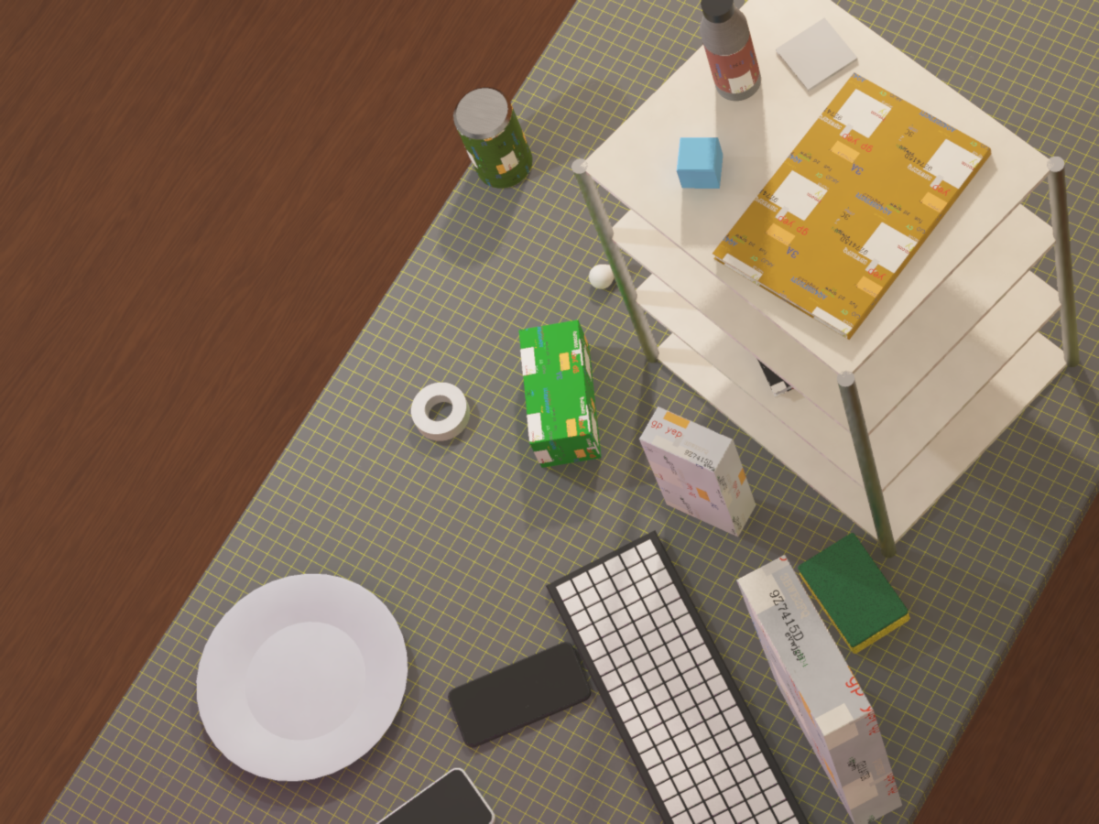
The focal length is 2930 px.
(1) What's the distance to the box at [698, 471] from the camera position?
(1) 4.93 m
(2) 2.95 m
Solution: (2)
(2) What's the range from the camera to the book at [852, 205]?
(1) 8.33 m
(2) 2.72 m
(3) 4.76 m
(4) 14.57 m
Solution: (2)
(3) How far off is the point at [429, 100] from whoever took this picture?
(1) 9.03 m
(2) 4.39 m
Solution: (2)
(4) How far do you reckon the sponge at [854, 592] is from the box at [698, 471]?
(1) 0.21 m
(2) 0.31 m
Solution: (1)
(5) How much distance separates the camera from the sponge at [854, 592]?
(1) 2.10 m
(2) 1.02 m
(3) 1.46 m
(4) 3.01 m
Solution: (4)
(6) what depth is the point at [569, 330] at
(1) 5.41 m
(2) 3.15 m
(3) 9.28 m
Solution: (2)
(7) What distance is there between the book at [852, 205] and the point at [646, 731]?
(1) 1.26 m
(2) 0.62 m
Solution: (2)
